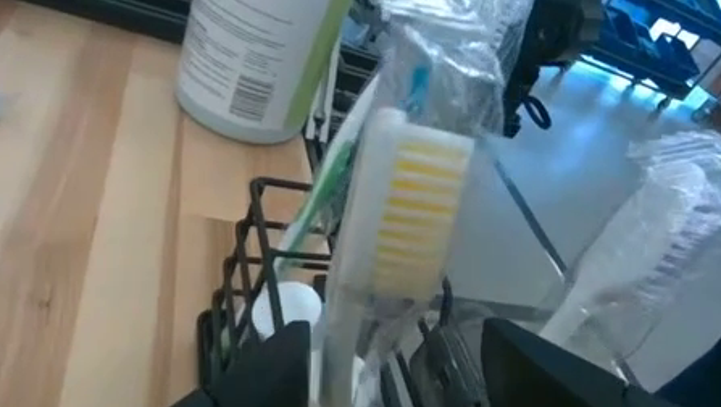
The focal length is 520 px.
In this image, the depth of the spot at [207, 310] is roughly 0.248 m.
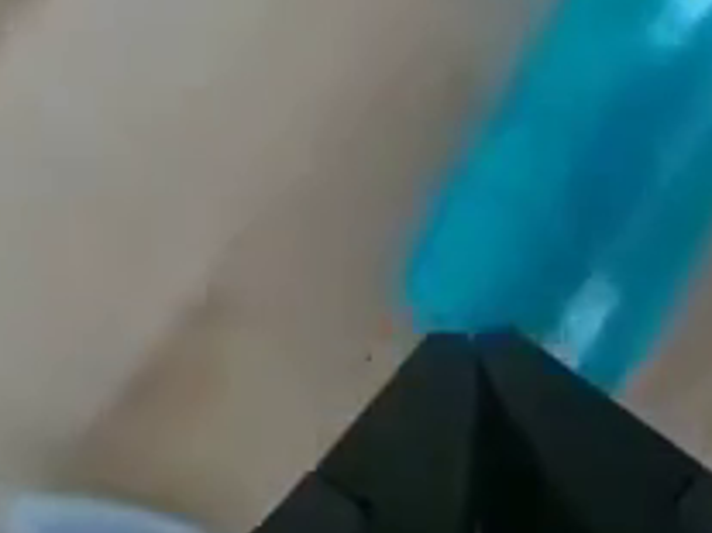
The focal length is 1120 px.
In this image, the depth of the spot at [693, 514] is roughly 0.069 m.
